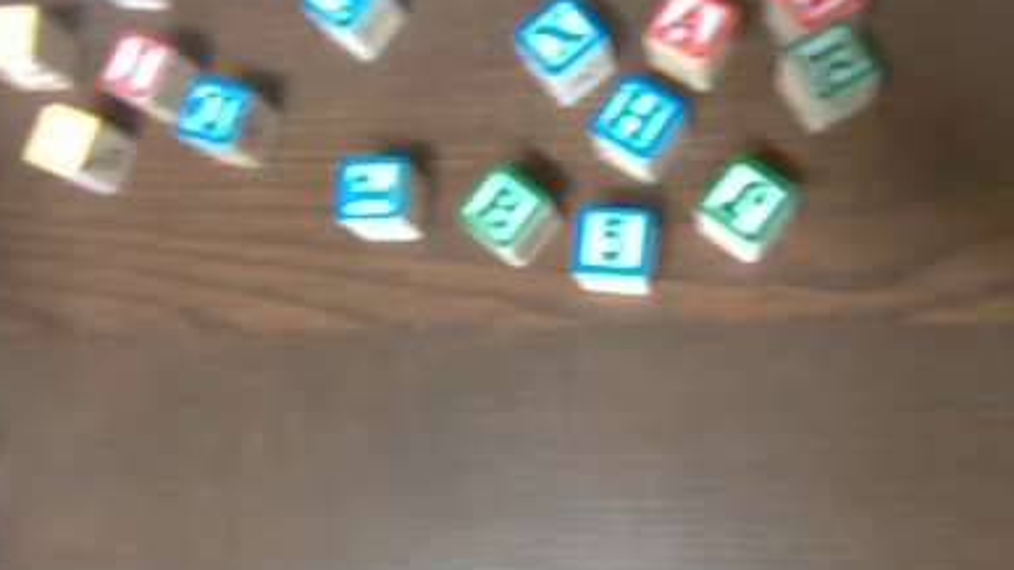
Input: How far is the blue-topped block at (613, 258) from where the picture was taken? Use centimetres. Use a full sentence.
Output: The z-distance from the camera to the blue-topped block at (613, 258) is 36.1 centimetres.
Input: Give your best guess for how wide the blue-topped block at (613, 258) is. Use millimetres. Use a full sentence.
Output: Edge to edge, the blue-topped block at (613, 258) spans 35 millimetres.
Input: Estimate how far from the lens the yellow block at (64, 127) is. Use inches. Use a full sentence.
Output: The yellow block at (64, 127) lies at roughly 16.3 inches from the camera.
